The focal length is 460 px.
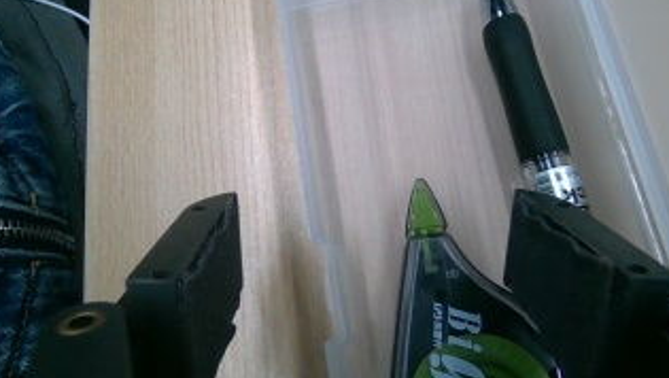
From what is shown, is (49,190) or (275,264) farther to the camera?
(49,190)

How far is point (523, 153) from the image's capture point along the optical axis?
114 millimetres

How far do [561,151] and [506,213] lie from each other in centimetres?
2.0

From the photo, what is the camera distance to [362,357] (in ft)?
0.368

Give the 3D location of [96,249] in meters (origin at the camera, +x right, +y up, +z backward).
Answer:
(-0.066, -0.017, -0.127)

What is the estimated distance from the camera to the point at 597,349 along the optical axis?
0.223 ft

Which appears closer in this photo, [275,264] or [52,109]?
[275,264]

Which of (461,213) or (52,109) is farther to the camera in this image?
(52,109)

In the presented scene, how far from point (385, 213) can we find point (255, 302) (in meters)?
0.040

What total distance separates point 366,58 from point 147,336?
0.095 metres

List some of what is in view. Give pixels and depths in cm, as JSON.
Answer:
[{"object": "pen", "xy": [523, 75], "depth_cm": 11.5}, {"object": "correction tape", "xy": [453, 362], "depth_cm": 10.1}]

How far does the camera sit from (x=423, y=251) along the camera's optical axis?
0.363ft

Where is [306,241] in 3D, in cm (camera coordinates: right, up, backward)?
(-0.7, -1.4, -12.1)

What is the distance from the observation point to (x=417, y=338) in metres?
0.106

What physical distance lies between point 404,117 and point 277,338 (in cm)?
6.7

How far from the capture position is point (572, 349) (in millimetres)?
74

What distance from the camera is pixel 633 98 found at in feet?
0.394

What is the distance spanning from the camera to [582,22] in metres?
0.126
